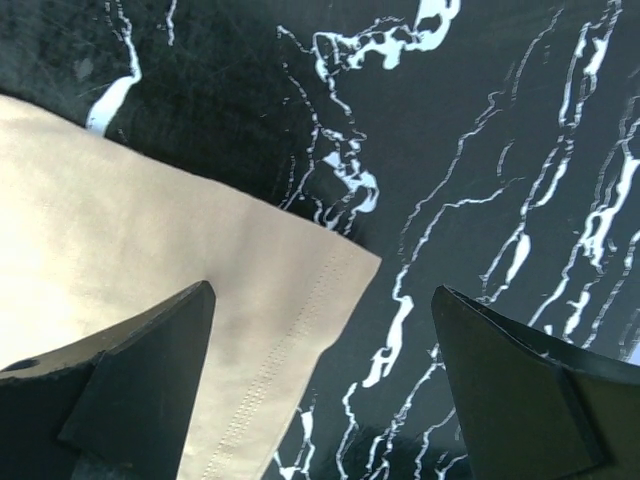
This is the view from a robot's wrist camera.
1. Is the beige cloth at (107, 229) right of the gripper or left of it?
left
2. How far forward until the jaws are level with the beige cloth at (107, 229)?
0.4 inches
